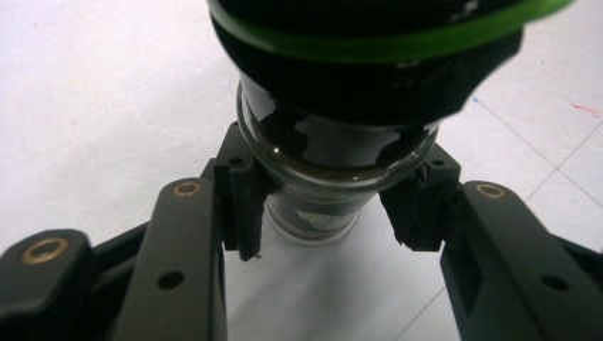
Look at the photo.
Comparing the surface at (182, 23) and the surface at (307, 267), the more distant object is the surface at (182, 23).
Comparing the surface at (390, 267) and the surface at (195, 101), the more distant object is the surface at (195, 101).
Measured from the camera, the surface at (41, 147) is 14.1 cm away.
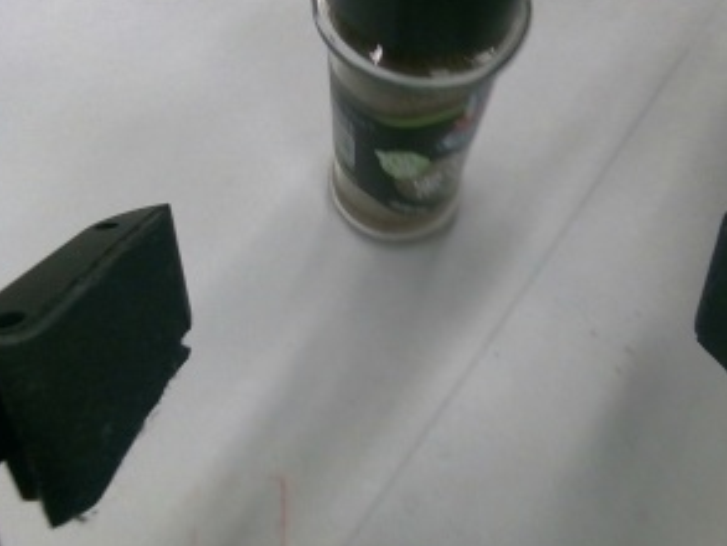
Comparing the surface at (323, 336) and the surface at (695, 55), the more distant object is the surface at (695, 55).
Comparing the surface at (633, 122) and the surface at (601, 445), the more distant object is the surface at (633, 122).
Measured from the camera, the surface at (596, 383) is 15.4 cm away.
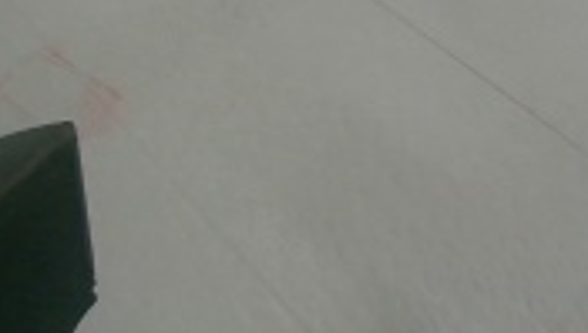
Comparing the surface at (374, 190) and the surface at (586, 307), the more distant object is the surface at (374, 190).
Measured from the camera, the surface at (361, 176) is 22.1 cm away.
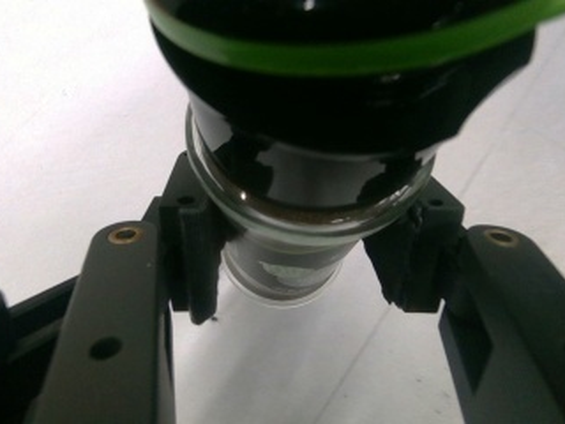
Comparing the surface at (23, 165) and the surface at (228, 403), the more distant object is the surface at (23, 165).
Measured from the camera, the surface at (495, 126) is 21.5 cm away.
